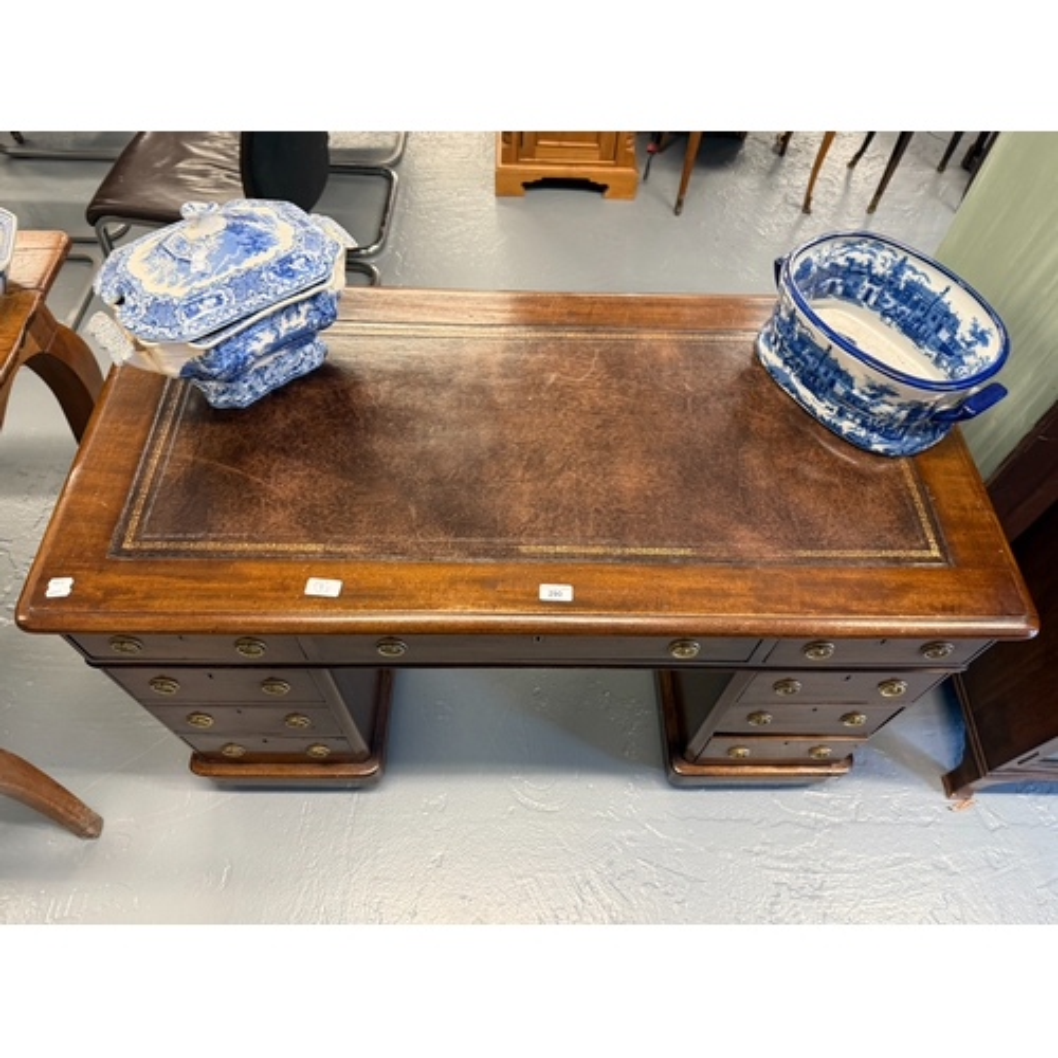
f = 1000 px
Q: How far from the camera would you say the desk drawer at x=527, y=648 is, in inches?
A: 49.2 in
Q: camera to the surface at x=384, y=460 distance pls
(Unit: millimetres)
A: 1280 mm
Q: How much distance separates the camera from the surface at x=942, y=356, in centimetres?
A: 133.3 cm
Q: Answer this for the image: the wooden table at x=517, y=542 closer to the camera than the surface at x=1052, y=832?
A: Yes
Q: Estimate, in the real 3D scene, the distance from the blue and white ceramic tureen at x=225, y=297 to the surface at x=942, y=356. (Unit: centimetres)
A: 92.9 cm
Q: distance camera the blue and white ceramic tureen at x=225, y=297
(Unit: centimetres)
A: 119.2 cm
